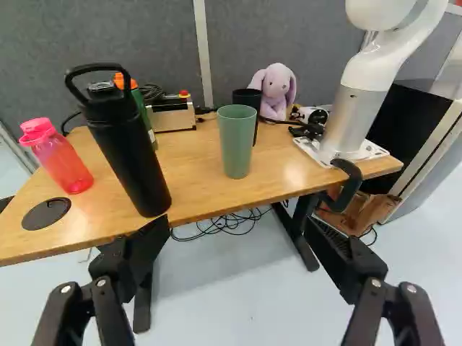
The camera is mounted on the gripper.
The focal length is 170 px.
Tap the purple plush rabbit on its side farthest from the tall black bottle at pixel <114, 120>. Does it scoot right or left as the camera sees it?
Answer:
left
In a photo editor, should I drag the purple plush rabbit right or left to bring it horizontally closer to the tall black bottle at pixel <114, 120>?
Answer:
left
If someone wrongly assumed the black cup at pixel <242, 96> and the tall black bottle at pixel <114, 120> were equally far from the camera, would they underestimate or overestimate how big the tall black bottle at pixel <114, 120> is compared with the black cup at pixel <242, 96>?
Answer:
overestimate
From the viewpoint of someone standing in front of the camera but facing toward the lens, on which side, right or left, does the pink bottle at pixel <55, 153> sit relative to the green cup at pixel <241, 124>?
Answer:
right
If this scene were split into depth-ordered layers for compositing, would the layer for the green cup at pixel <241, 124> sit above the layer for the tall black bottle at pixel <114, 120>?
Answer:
no
